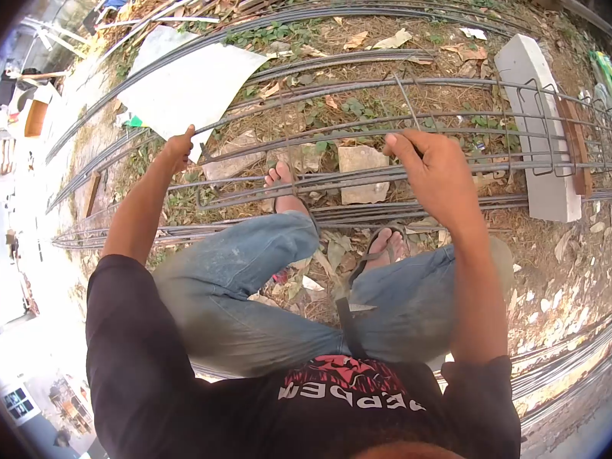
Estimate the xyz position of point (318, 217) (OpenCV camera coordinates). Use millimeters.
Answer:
(36, -35, 691)

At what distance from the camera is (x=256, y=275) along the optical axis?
1.293ft

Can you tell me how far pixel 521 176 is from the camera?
53.9 cm

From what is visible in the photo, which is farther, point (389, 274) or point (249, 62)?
point (249, 62)

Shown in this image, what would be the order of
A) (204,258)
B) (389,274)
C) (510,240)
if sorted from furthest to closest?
(510,240), (389,274), (204,258)

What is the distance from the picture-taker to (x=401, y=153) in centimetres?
23.9

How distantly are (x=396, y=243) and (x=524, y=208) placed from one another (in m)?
0.51

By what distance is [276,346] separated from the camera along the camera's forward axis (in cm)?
35.5

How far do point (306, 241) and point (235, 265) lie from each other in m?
0.25

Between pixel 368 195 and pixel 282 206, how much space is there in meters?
0.24

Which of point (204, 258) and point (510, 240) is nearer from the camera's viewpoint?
point (204, 258)

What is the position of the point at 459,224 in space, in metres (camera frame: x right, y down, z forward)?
(0.159, -0.004, 0.206)

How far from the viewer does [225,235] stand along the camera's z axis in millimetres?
410

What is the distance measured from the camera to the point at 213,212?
2.391 ft

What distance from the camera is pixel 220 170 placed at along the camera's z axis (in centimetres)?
67.9

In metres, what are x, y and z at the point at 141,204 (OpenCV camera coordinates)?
(-0.228, -0.033, 0.268)

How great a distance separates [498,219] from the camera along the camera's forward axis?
1.900 ft

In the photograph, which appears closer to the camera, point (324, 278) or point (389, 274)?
point (389, 274)

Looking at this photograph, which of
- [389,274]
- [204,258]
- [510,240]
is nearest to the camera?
[204,258]

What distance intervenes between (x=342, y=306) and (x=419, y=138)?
328mm

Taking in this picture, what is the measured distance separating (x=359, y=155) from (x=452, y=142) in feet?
1.35

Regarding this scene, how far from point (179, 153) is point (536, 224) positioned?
1097 mm

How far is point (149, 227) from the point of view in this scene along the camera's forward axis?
29.0 cm
